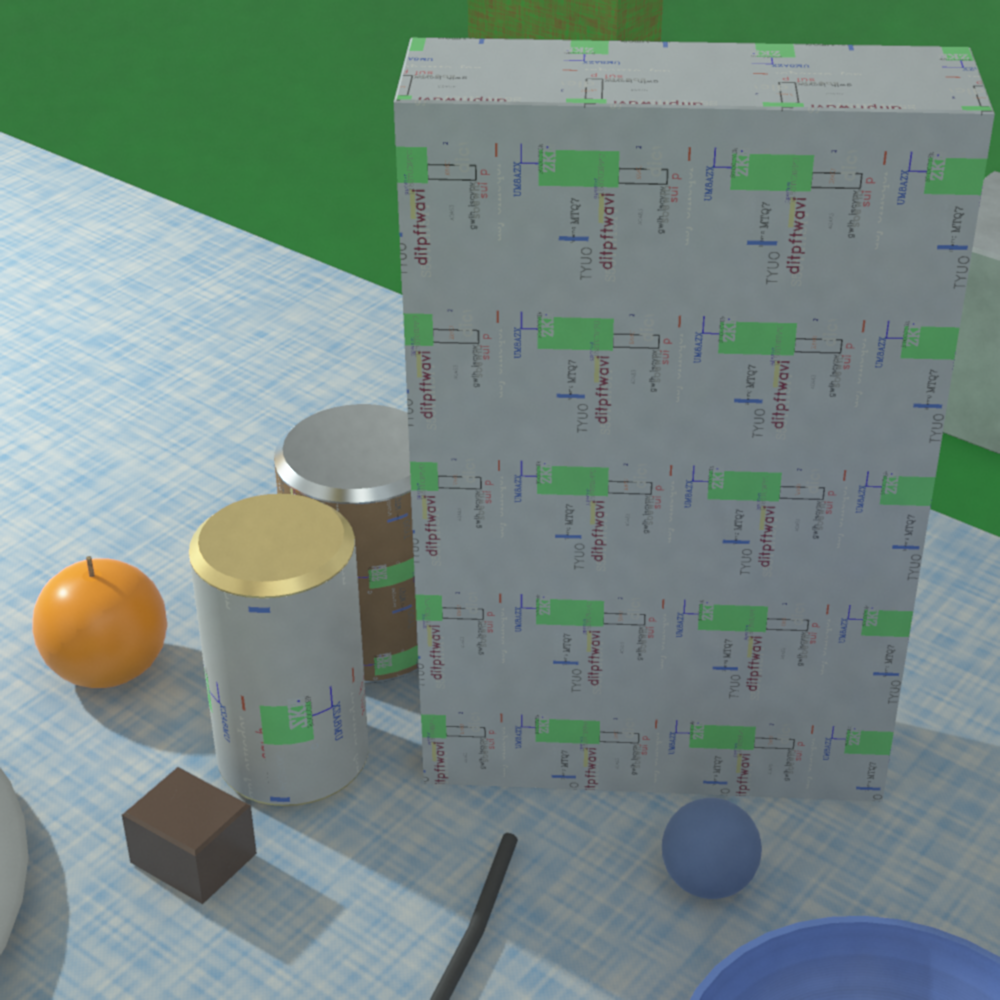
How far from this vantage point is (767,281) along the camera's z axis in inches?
25.05

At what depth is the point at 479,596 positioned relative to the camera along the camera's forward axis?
0.727 m

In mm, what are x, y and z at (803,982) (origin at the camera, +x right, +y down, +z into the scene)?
(113, 180, 684)

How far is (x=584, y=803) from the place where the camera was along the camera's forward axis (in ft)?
2.563

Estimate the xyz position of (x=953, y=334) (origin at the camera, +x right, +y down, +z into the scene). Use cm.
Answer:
(15.9, -5.8, 64.4)

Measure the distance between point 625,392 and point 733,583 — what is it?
0.098 m

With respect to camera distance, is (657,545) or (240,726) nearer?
(657,545)

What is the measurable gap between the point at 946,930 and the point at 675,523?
0.196m

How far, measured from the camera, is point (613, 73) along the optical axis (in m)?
0.622

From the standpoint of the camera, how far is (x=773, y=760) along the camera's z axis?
770 millimetres

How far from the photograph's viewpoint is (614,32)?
228.9 centimetres

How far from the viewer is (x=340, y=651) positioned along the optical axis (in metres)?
0.743

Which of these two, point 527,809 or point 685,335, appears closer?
point 685,335

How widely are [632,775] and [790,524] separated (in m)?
0.146

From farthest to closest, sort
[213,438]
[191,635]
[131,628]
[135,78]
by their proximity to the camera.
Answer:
[135,78]
[213,438]
[191,635]
[131,628]

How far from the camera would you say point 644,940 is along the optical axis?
72.1cm

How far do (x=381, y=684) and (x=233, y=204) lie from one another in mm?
1836
